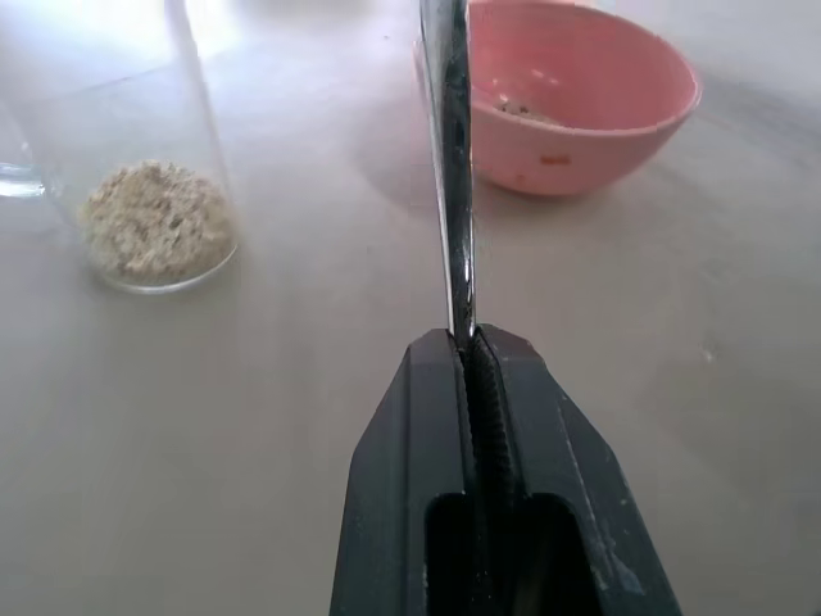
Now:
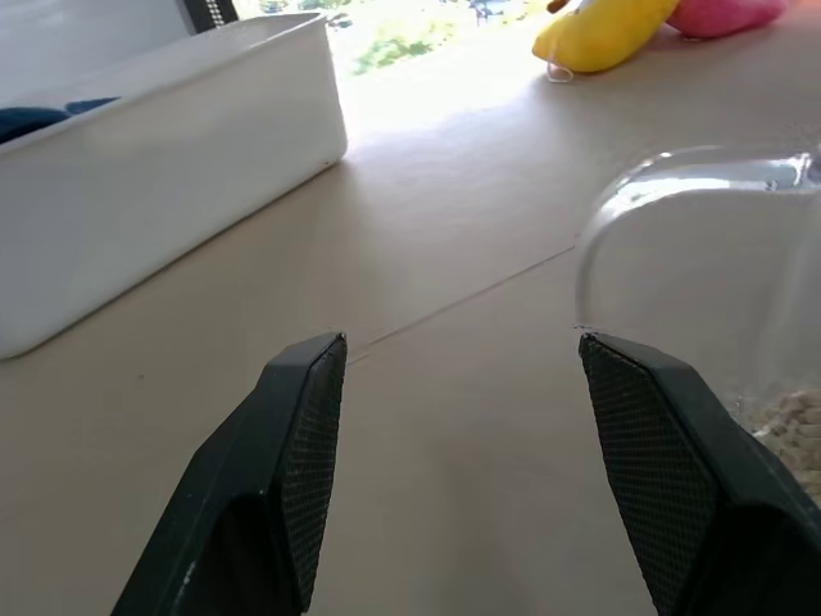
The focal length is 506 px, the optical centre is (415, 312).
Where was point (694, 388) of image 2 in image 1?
on the gripper
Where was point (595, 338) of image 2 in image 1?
on the gripper
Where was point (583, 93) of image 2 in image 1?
out of view
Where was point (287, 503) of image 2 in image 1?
on the gripper
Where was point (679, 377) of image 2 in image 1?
on the gripper
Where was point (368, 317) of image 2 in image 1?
out of view
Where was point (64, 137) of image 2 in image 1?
out of view
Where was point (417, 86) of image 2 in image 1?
out of view
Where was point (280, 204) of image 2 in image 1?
out of view
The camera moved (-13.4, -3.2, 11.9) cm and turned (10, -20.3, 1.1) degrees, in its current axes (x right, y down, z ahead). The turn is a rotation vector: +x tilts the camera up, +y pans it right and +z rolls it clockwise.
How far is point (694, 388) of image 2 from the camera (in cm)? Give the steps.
In image 1: it moves with the camera, so can't triangulate
Depth by eye ≈ 7.2 cm
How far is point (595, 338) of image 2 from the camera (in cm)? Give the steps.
In image 1: it moves with the camera, so can't triangulate
Depth by eye ≈ 9.8 cm
